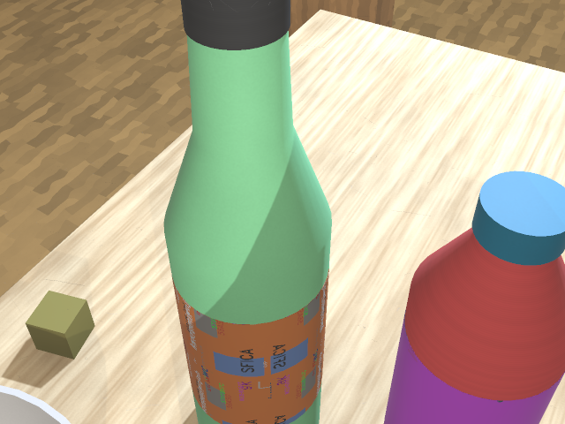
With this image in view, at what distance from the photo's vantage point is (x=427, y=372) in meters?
0.245

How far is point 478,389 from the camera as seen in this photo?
23.3cm

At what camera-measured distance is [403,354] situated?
0.860 ft

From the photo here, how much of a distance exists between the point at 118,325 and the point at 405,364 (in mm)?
182

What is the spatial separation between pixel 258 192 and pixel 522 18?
84.70 inches

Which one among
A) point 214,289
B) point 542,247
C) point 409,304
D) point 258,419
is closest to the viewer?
point 542,247

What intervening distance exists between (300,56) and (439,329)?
1.302 ft

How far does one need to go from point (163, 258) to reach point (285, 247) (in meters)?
0.210

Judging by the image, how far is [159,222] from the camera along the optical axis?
1.437 feet

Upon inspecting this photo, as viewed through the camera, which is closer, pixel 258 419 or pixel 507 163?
pixel 258 419

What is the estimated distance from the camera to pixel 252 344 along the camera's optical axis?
0.802ft

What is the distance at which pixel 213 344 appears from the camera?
9.85 inches

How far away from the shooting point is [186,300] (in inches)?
9.57

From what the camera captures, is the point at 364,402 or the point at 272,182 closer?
the point at 272,182

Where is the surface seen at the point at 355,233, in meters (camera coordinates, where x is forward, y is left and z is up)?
(0.430, -0.046, -0.014)

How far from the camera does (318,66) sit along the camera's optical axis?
1.881ft

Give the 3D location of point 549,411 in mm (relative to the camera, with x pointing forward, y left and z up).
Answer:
(339, -134, -100)
